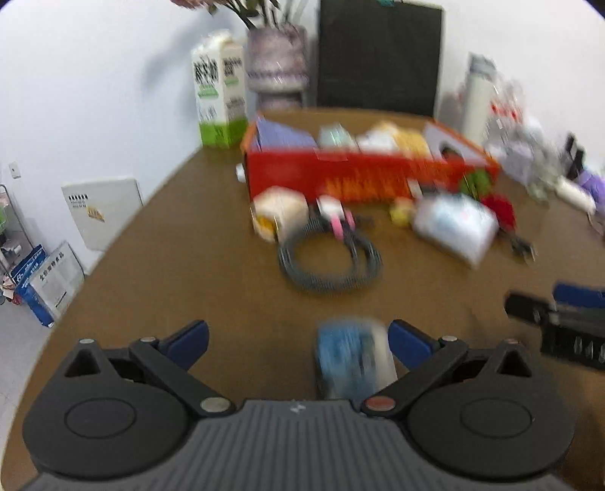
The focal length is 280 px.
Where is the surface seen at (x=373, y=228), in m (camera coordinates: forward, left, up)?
(0.297, -0.079, 0.026)

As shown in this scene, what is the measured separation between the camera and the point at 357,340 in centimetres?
17.4

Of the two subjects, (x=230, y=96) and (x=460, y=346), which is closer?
(x=460, y=346)

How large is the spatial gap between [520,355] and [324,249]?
0.695 feet

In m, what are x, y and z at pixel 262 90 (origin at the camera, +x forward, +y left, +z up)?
(0.502, 0.074, 0.329)

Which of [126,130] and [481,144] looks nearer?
[481,144]

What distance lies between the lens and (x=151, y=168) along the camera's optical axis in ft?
2.518

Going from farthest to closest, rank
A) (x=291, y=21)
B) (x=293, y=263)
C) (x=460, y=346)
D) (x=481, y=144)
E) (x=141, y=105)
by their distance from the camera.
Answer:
1. (x=141, y=105)
2. (x=481, y=144)
3. (x=291, y=21)
4. (x=293, y=263)
5. (x=460, y=346)

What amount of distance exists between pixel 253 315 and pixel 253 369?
46 mm

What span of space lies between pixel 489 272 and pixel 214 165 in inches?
16.49

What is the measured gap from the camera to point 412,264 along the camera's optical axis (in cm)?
25.5

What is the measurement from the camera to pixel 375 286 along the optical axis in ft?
0.766

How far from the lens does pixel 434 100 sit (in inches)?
18.76

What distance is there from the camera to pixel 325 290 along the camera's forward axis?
0.229 m

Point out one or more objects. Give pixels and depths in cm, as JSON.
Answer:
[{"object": "brown bench", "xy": [170, 264], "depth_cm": 25.4}, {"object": "blurred blue packet", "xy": [354, 357], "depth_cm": 16.4}]

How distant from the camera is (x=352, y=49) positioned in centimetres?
44.2

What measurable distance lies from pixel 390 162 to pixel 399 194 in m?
0.047

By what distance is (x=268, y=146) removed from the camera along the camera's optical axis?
365mm
